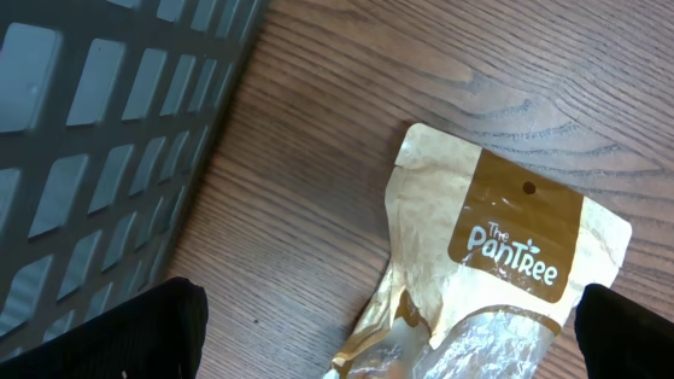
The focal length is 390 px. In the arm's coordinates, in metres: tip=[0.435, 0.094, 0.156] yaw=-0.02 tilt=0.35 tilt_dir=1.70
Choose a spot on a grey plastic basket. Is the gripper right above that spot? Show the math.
Grey plastic basket: pixel (129, 17)
Where the gripper would land: (397, 197)
Offset right in the image ≈ -0.073 m
Offset up in the image ≈ 0.073 m
Image right, in the arm's axes = (cos(yaw), sin(yaw)) = (cos(-0.02), sin(-0.02)) = (1.000, -0.020)
Image up, in the arm's axes = (-sin(yaw), cos(yaw)) = (0.020, 1.000)
Move = offset right × image right + offset up × image up = -0.073 × (1.000, -0.020) + 0.073 × (0.020, 1.000) = (-0.072, 0.074) m
Target = tip + move = (0.435, 0.094) + (-0.072, 0.074) = (0.363, 0.168) m
Length of the move = √((-0.072)² + 0.074²) = 0.103 m
Lined up (within 0.02 m)? 0.103 ≥ 0.02, so no
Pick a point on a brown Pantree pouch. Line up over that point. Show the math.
Brown Pantree pouch: pixel (504, 240)
Where the gripper would land: (397, 197)
Offset right in the image ≈ 0.057 m
Offset up in the image ≈ -0.021 m
Image right, in the arm's axes = (cos(yaw), sin(yaw)) = (cos(-0.02), sin(-0.02)) = (1.000, -0.020)
Image up, in the arm's axes = (-sin(yaw), cos(yaw)) = (0.020, 1.000)
Move = offset right × image right + offset up × image up = 0.057 × (1.000, -0.020) + (-0.021) × (0.020, 1.000) = (0.057, -0.022) m
Target = tip + move = (0.435, 0.094) + (0.057, -0.022) = (0.492, 0.072) m
Length of the move = √(0.057² + (-0.022)²) = 0.061 m
Lined up to begin with (within 0.02 m)? 0.061 ≥ 0.02, so no
